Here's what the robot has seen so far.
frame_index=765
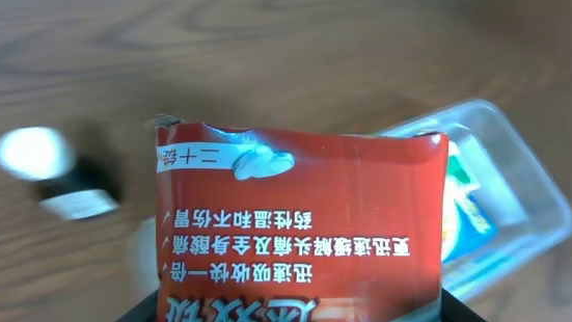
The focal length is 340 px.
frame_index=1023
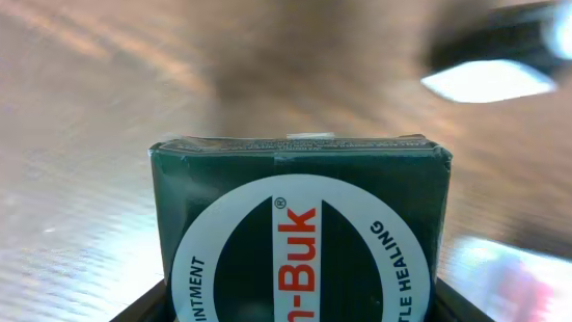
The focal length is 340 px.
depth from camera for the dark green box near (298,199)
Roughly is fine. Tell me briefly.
Maybe 7 centimetres.

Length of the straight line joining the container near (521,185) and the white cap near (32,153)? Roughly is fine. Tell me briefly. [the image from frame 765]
About 38 centimetres apart.

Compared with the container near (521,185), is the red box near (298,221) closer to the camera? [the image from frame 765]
Yep.

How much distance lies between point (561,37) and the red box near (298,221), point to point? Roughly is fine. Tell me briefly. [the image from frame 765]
roughly 64 centimetres

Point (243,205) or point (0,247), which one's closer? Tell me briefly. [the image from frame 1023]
Point (243,205) is nearer.

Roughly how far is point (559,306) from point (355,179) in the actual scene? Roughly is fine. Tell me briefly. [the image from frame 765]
Close to 40 centimetres.

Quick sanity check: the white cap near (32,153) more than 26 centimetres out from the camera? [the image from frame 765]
Nope.

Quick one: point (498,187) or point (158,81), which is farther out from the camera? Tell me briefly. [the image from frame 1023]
That's point (498,187).

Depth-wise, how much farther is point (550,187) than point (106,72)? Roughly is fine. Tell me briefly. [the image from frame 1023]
It's 6 centimetres deeper.

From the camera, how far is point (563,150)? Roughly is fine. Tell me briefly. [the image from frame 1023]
26 centimetres, roughly.

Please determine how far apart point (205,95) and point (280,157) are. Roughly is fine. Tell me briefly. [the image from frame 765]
Estimated: 32 centimetres.

